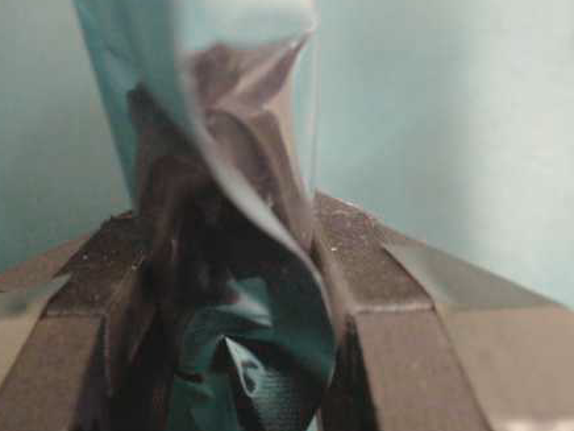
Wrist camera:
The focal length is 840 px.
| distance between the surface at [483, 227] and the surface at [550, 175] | 19 mm |
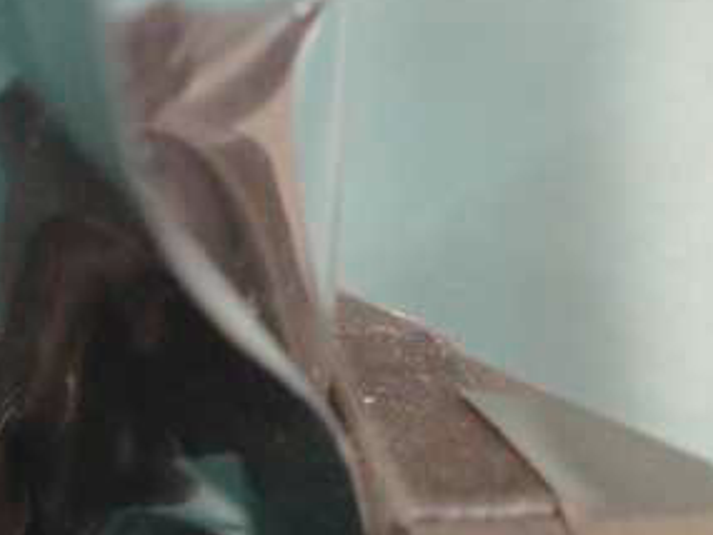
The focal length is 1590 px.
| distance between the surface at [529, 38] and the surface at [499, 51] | 4 mm |
